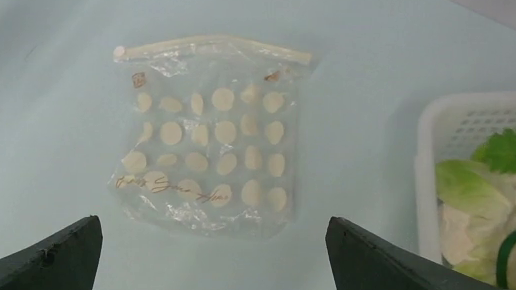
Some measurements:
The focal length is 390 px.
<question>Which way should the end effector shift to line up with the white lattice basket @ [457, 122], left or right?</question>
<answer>Right.</answer>
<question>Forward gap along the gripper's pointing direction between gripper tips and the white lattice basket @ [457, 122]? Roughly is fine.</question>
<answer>Around 205 mm.</answer>
